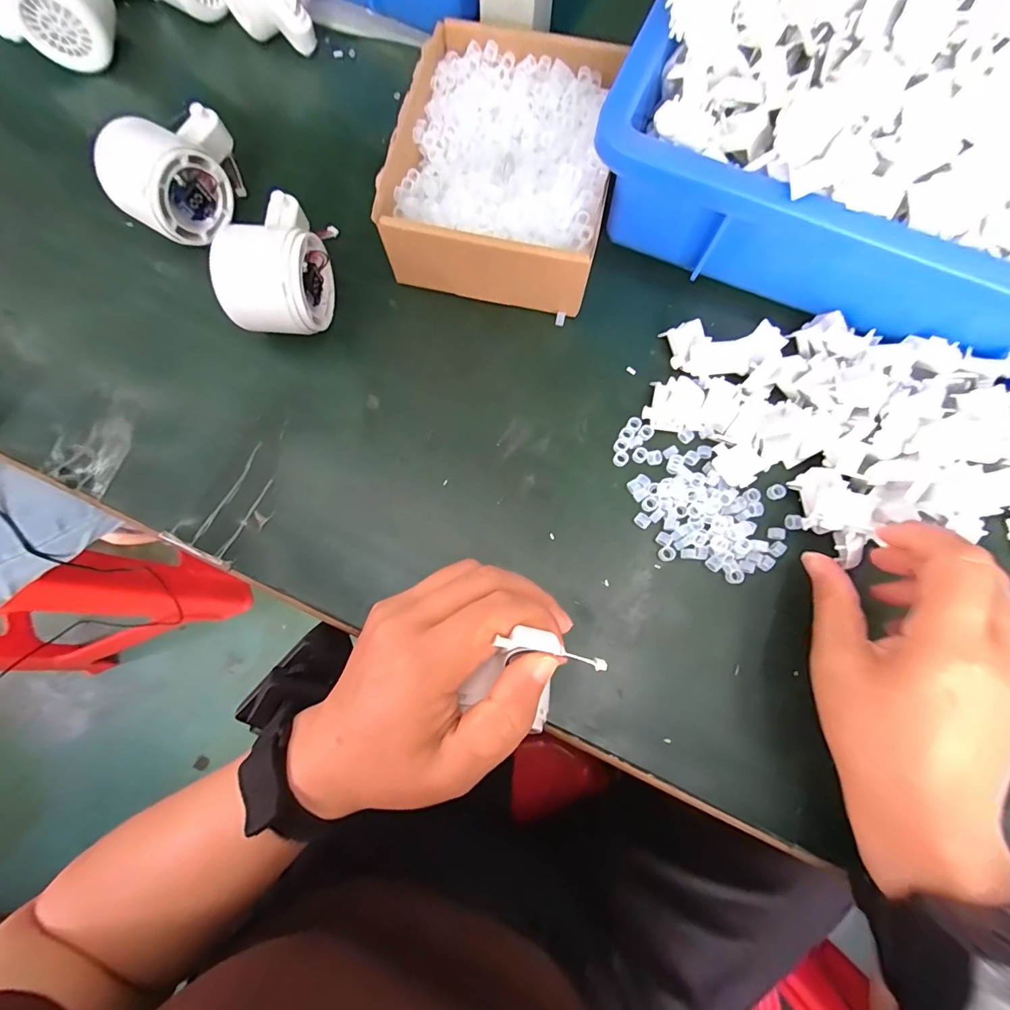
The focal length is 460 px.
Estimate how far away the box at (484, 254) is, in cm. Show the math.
Edges: (519, 29), (470, 300)
True span ≈ 18.5 cm
Apparent span = √((519 − 470)² + (300 − 29)²) = 275 px
Depth = focal length × true span ÷ apparent span = 460 × 18.5 ÷ 275 = 30.9 cm
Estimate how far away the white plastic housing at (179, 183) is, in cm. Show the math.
Edges: (96, 174), (239, 175)
True span ≈ 9.6 cm
Apparent span = √((239 − 96)² + (175 − 174)²) = 143 px
Depth = focal length × true span ÷ apparent span = 460 × 9.6 ÷ 143 = 30.9 cm
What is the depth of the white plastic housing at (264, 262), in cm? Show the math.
Edges: (274, 190), (274, 333)
True span ≈ 8.9 cm
Apparent span = 333 − 190 = 143 px
Depth = focal length × true span ÷ apparent span = 460 × 8.9 ÷ 143 = 28.6 cm
